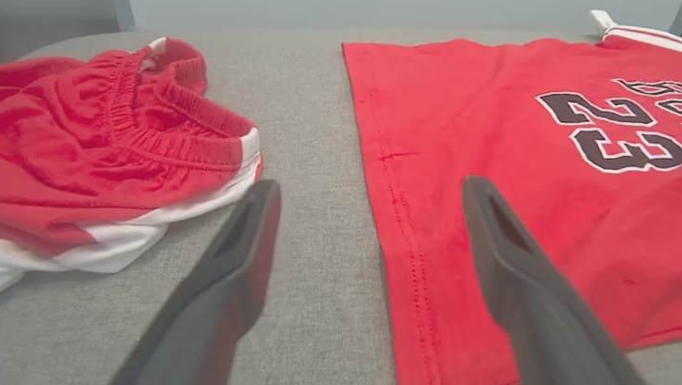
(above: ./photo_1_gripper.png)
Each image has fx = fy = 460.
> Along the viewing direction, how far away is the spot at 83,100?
31 cm
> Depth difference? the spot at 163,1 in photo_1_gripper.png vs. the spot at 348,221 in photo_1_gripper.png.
49 cm
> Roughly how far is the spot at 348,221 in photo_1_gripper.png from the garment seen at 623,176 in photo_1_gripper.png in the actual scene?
17 cm
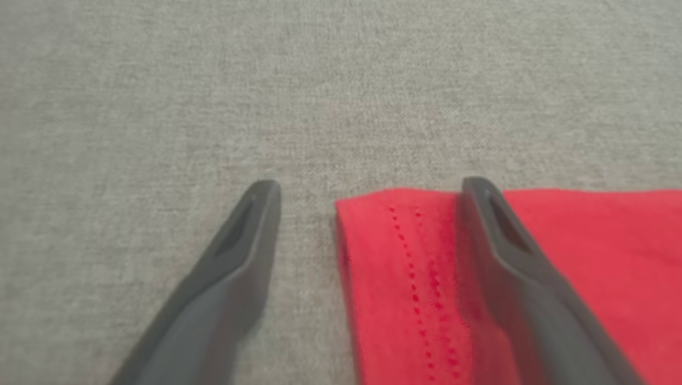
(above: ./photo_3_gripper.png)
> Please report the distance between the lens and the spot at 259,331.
10 cm
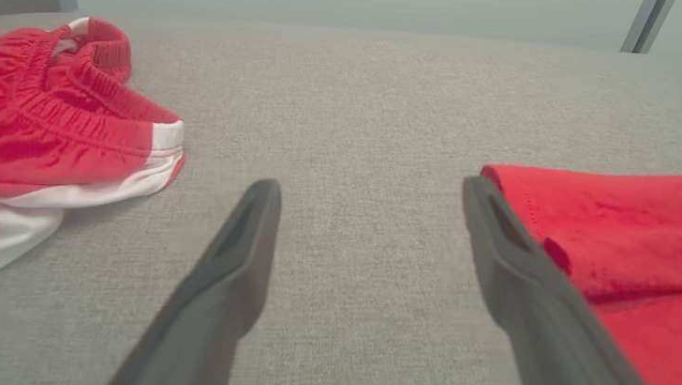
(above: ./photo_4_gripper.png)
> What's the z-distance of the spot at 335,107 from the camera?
32 cm
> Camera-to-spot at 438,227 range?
24 cm
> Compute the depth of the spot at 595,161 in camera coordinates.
29 cm
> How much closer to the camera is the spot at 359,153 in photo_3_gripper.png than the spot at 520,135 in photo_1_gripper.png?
18 cm
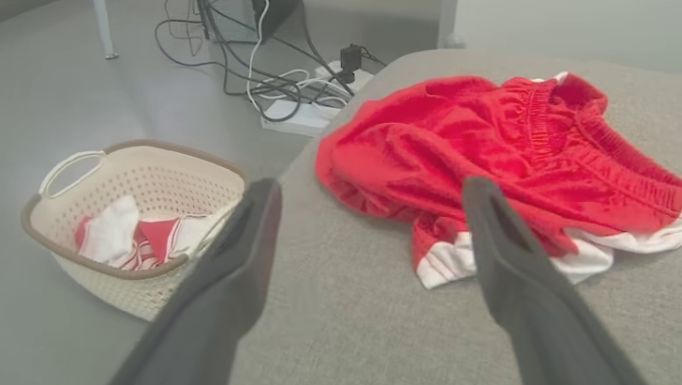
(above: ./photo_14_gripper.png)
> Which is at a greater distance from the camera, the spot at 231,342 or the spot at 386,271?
the spot at 386,271
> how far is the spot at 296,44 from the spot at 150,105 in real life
50 cm
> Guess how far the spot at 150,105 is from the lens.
126 cm
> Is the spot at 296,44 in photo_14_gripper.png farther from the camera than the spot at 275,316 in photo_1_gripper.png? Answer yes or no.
yes
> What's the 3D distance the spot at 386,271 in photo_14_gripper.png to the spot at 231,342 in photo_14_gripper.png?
21 cm
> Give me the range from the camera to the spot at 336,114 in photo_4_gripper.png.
31 cm
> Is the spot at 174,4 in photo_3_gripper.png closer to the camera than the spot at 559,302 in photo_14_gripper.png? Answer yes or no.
no
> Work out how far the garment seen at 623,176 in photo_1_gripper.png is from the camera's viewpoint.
27 cm
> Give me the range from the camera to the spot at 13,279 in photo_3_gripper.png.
10 cm
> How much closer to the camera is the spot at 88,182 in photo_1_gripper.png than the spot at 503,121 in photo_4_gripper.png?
8 cm
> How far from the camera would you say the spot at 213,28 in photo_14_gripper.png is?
149 cm
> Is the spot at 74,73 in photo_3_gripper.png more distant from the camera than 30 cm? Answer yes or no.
no
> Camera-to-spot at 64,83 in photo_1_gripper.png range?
30 cm
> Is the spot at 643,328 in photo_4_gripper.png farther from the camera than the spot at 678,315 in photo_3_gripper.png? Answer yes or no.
yes
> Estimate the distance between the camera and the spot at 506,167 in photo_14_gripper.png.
29 cm
